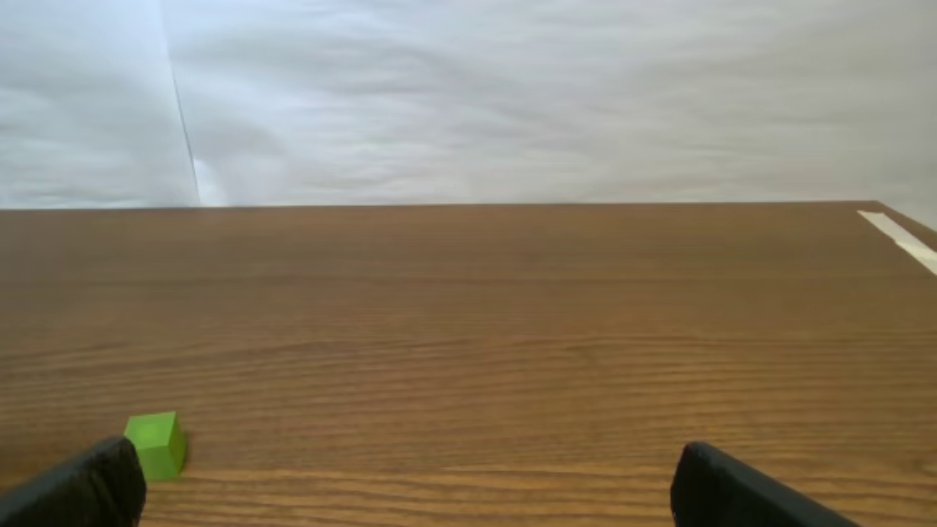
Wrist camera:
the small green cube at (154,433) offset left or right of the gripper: left: 15.0cm
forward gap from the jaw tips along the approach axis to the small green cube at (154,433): 13.3cm
